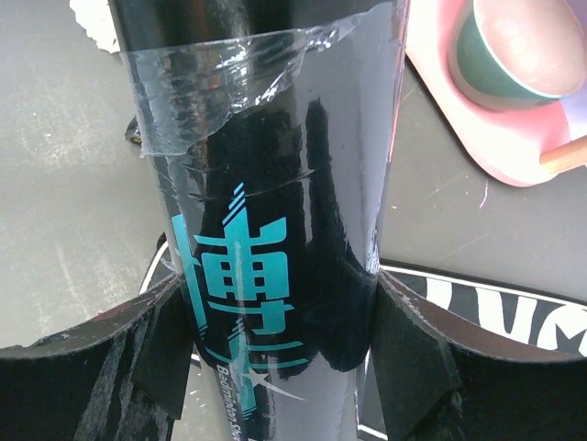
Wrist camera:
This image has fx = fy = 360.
distance from camera to the tube located at (266, 184)? Roughly is fine.
Approx. 8 cm

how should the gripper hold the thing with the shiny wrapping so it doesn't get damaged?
firmly, but without crushing it

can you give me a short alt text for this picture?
gripper around a black tube with teal characters

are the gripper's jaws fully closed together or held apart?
held apart, around an object

Check which of the point at (486, 219) and the point at (326, 171) is farther from the camera.
The point at (486, 219)

Tell me if the point at (251, 325) is nearer to the camera than 5 cm. Answer yes or no.
No

Work out which of the point at (135, 344) and the point at (503, 85) is closer to the camera.
The point at (135, 344)

